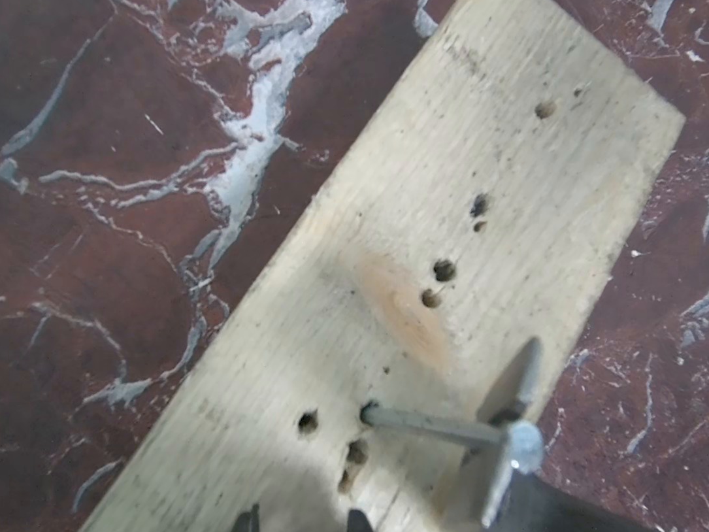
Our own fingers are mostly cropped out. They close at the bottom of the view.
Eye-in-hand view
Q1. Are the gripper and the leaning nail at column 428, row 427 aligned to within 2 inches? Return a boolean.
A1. true

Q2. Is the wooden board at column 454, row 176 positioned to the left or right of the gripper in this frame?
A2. right

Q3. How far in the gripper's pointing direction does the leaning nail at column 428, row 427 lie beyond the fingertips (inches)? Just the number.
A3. 0.4

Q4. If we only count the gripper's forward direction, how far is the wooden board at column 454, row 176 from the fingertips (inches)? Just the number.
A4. 2.3

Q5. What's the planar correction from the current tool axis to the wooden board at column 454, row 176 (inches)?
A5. right 1.7, up 2.2

